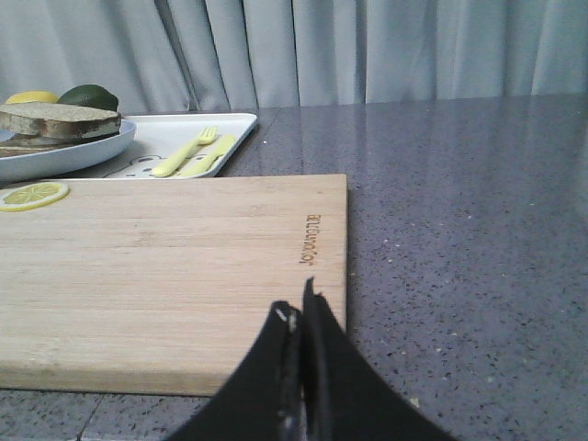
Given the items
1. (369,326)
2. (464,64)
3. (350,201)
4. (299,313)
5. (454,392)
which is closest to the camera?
(299,313)

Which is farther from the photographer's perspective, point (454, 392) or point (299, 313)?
point (454, 392)

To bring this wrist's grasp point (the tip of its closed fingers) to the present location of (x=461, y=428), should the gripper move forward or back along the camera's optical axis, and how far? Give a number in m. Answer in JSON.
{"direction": "forward", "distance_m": 0.069}

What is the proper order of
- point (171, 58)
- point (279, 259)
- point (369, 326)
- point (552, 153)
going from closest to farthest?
point (369, 326) → point (279, 259) → point (552, 153) → point (171, 58)

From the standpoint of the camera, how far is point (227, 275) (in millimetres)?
271

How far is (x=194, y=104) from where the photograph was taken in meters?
0.782

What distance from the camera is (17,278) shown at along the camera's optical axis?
0.936 ft

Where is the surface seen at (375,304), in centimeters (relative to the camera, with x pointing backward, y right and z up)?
(-26.1, 4.8, -5.5)

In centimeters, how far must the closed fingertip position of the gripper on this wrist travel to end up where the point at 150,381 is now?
12.4

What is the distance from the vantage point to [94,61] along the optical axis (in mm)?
767

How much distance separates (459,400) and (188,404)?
0.395 ft

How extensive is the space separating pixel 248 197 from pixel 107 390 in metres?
0.193

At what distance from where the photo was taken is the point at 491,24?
0.664 m

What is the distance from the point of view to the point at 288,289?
252 mm

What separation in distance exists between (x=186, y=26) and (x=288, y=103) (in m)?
0.202

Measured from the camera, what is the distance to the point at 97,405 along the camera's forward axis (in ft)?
0.694

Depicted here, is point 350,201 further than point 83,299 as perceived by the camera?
Yes

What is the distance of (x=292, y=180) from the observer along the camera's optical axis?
0.402 metres

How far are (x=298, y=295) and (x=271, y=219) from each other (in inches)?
3.89

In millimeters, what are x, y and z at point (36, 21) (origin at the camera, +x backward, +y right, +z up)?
(-748, -418, 309)

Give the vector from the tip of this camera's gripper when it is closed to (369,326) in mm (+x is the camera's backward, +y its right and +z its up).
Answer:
(-128, 39, -31)

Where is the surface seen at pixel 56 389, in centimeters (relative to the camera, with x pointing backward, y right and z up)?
(-21.9, -11.3, -8.6)

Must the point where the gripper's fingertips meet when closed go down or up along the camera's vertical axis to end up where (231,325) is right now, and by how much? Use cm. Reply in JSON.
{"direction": "down", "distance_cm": 2.7}

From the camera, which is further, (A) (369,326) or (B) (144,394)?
(A) (369,326)

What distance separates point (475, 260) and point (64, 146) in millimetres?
418

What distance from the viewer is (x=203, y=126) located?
2.174 ft

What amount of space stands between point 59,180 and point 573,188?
47.3 centimetres
